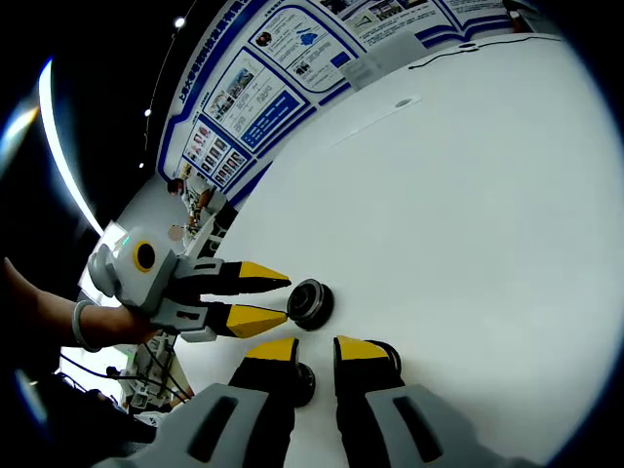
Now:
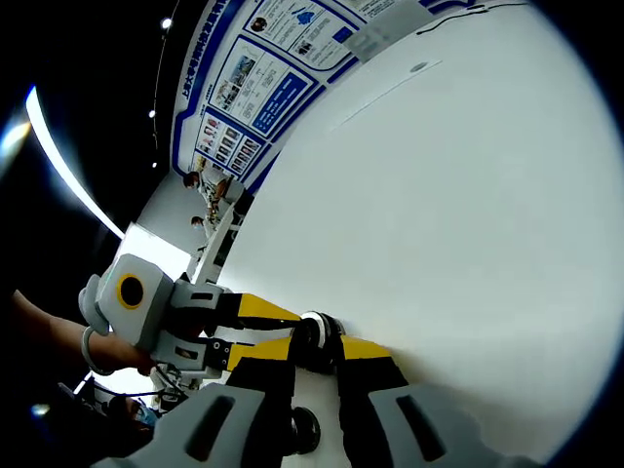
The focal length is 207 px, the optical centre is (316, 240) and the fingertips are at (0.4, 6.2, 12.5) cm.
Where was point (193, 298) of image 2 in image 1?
[197, 269]
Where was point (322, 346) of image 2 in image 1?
[315, 310]
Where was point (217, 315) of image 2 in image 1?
[219, 281]
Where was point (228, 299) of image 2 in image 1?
[229, 267]
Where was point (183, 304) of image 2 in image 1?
[187, 274]
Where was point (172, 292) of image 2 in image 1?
[176, 265]
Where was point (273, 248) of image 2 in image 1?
[266, 247]
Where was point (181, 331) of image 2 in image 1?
[183, 299]
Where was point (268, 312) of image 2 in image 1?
[265, 274]
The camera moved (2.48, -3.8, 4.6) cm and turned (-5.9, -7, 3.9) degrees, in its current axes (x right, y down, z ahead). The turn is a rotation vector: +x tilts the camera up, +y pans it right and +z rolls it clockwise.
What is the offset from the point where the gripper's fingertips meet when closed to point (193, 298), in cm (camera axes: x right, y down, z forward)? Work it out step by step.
Match in image 1: (197, 269)
Lens distortion: too large to triangulate
Depth ≈ 15.5 cm
Right of the camera ≈ -10.9 cm
Down from the camera ≈ 5.1 cm
Offset = (right, down, depth) - fingertips = (-10.9, 5.1, 15.5) - (0.4, 6.2, 12.5) = (-11.3, -1.1, 3.0) cm
Between the fingers? no
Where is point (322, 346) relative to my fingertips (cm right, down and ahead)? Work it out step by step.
Match in image 1: (315, 310)
Lens distortion: too large to triangulate
Depth ≈ 12.1 cm
Right of the camera ≈ 0.4 cm
Down from the camera ≈ 6.8 cm
Offset = (right, down, depth) - fingertips = (0.4, 6.8, 12.1) - (0.4, 6.2, 12.5) = (0.0, 0.6, -0.4) cm
Between the fingers? yes
